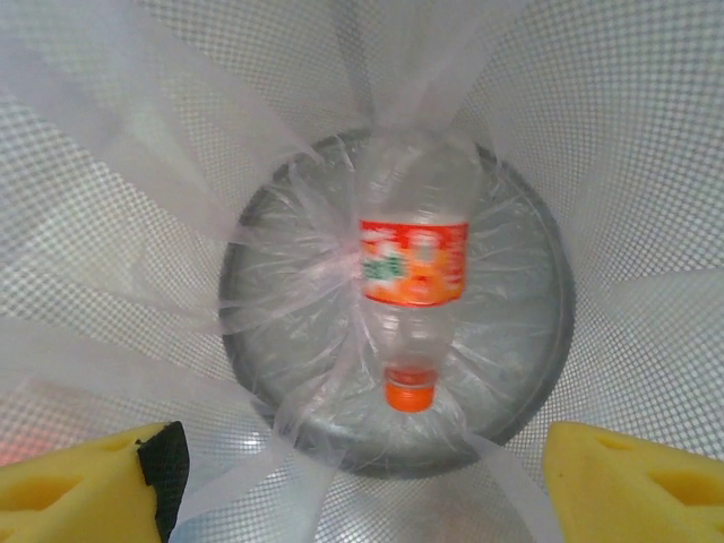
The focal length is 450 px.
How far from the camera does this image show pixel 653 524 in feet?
0.199

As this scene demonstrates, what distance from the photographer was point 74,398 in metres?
0.158

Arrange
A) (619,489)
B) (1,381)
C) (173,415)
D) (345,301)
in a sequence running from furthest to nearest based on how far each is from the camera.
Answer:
(345,301)
(173,415)
(1,381)
(619,489)

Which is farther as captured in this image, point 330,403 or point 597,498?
point 330,403

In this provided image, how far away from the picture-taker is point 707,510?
0.200ft

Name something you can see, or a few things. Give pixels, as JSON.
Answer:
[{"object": "bin", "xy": [634, 170]}]

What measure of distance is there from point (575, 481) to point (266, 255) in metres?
0.226

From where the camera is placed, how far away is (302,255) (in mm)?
280

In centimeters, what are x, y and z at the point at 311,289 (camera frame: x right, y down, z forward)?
(-3.2, 0.8, 27.8)

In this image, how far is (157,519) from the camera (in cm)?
8.2

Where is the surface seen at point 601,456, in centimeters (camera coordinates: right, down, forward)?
(4.0, 3.0, 7.4)

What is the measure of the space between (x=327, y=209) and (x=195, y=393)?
0.416 ft

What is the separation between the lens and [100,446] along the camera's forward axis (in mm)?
79

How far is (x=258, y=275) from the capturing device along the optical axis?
0.276 m

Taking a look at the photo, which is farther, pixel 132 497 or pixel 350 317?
pixel 350 317

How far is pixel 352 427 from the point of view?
0.283 metres

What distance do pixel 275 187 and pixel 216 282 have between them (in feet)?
0.218
